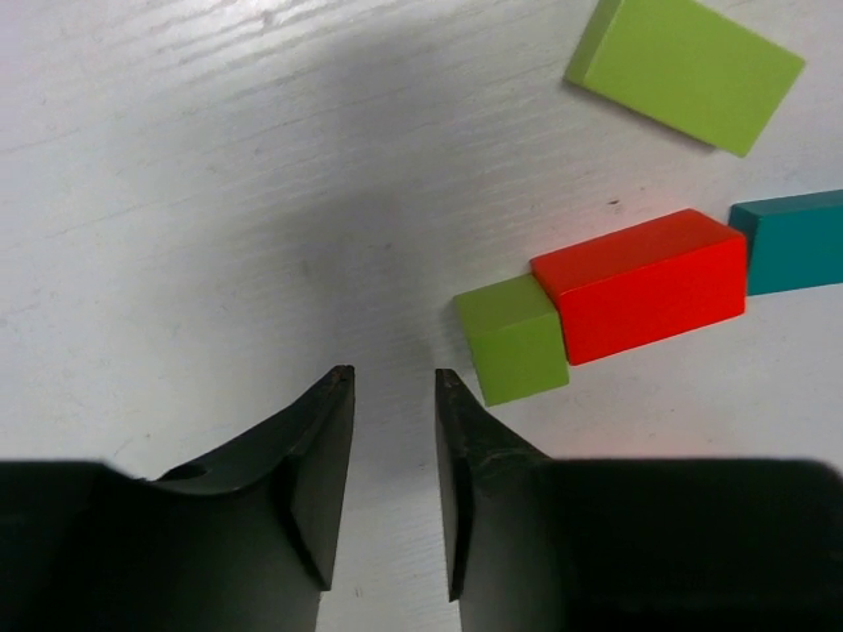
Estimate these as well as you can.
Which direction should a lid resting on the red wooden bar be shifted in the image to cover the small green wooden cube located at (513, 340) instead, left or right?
Left.
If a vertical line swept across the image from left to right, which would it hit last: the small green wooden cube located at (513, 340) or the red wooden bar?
The red wooden bar.
